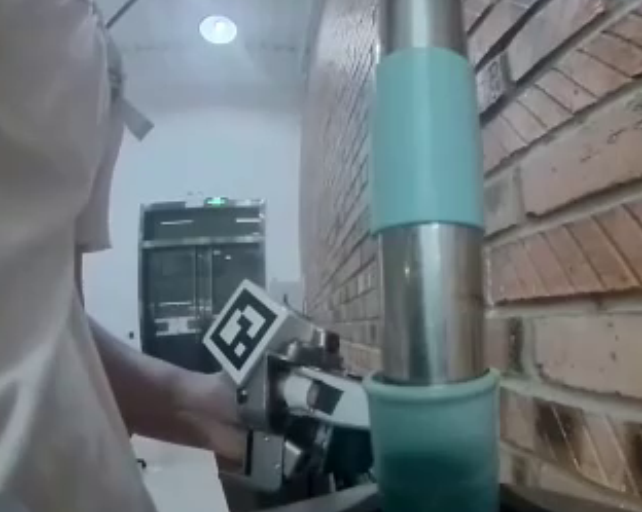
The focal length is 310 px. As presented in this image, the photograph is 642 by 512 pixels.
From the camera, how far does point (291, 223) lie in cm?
522.0

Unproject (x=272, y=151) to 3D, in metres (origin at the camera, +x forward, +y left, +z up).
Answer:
(5.446, 0.830, 1.703)

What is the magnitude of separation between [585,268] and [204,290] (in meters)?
5.281

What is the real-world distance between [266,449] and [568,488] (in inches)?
9.05

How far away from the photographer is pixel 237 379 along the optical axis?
0.228 meters

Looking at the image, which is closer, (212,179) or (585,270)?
(585,270)

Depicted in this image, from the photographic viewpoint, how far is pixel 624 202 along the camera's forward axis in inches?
4.63

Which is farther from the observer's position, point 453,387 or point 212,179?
point 212,179

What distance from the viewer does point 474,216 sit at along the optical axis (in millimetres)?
66

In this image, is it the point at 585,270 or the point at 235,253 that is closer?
the point at 585,270

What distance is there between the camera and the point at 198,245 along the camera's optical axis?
16.862ft

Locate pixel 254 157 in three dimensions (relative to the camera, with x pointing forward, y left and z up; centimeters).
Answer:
(541.1, 111.3, 158.5)

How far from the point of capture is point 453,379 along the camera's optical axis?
0.059m

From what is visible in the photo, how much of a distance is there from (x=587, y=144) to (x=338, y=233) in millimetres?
982

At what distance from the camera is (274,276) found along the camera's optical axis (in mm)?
5028

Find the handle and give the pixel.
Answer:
(422, 165)

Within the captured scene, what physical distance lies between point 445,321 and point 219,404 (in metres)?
0.242

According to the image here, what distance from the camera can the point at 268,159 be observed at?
5.421 m
